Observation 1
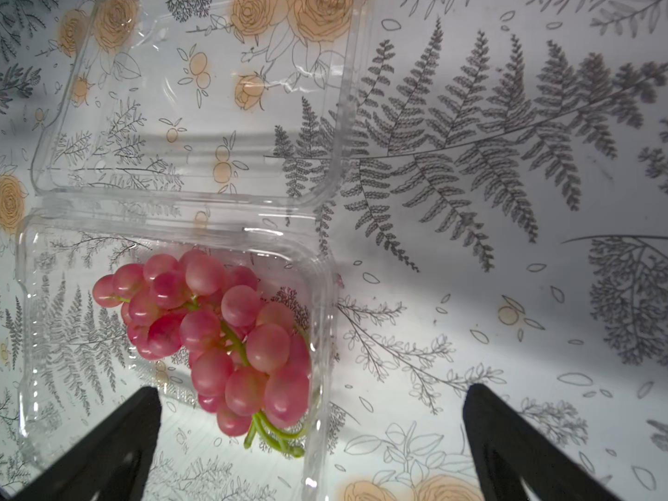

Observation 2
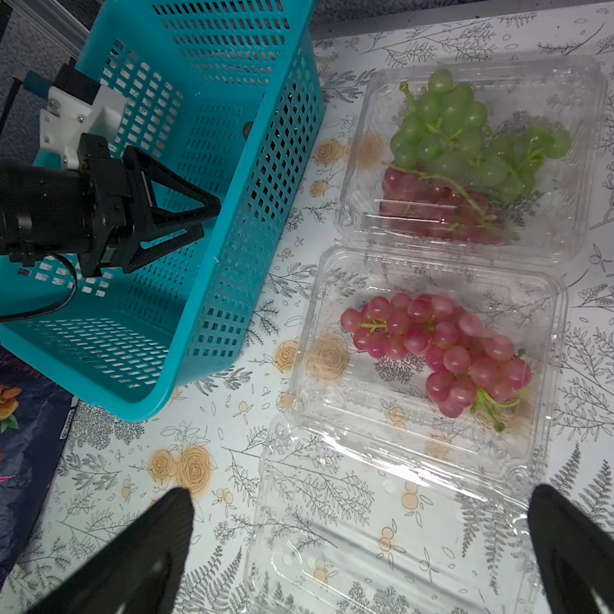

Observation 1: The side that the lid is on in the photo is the left.
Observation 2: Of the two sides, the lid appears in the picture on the right.
